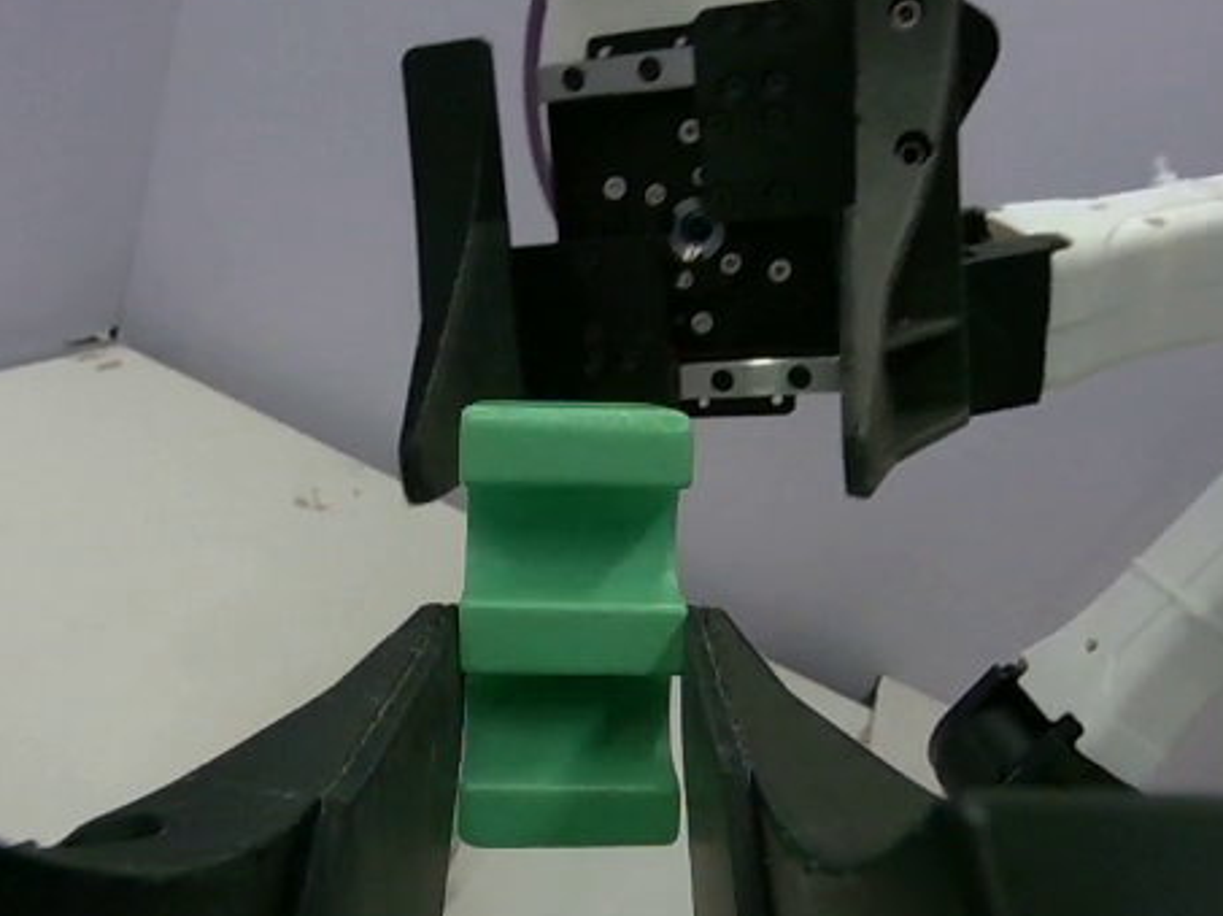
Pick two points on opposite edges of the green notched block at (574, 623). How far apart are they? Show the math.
Physical span ~ 6.6 cm
Edges: (571, 848), (578, 407)
Apparent span = sqrt((578 - 571)**2 + (848 - 407)**2) = 441 px
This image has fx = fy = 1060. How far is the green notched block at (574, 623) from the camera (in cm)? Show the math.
Distance from the camera = focal length * physical span / apparent span = 1060 * 6.6 / 441 = 15.9 cm
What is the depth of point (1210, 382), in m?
0.708
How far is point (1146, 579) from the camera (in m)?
0.495
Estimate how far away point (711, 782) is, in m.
0.107
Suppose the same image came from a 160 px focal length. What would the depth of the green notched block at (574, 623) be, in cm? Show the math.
Distance from the camera = focal length * physical span / apparent span = 160 * 6.6 / 441 = 2.4 cm
